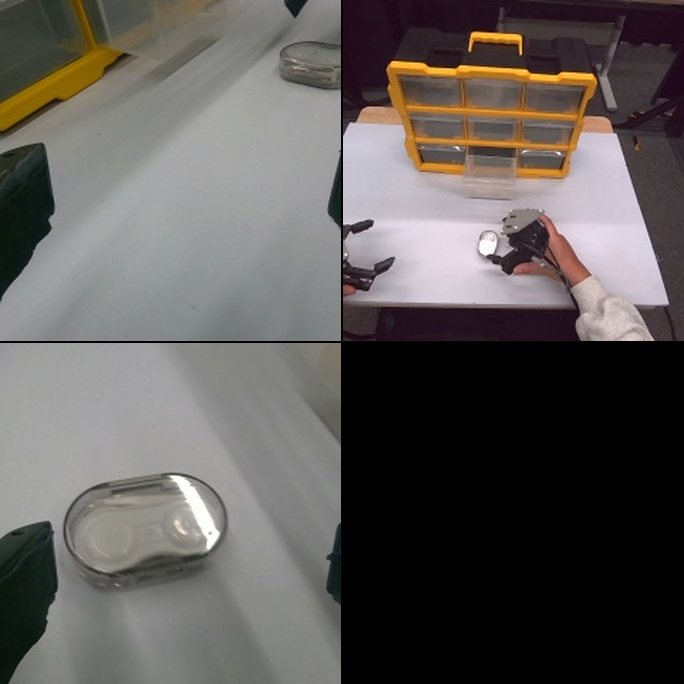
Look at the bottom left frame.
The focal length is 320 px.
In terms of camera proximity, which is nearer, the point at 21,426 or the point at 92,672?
the point at 92,672

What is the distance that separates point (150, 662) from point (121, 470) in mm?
84

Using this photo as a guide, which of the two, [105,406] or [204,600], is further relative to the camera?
[105,406]

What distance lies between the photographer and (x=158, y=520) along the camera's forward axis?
0.137 meters

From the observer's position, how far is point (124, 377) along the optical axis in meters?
0.182

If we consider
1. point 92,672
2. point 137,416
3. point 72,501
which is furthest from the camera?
point 137,416

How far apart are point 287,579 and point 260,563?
0.013 m

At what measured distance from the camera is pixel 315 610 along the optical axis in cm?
12.7

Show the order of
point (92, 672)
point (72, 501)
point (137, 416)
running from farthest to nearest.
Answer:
point (137, 416), point (72, 501), point (92, 672)

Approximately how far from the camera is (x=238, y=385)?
0.618 ft

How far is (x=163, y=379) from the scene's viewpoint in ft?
0.604

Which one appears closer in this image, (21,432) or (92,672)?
(92,672)

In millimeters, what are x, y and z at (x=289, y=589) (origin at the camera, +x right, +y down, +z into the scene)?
(48, 31, 130)

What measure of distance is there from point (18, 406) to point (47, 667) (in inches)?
5.03

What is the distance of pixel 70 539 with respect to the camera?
124 mm

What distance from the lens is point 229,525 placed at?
14.1 cm

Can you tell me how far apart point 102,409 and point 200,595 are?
10.9 cm

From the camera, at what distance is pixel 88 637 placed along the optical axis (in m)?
0.113

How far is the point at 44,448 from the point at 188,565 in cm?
8.9

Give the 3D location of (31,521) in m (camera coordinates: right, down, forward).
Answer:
(-0.059, 0.003, 0.133)

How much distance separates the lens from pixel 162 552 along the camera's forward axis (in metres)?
0.129

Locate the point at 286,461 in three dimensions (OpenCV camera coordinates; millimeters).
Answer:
(59, -26, 163)

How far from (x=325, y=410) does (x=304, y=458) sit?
0.043 m
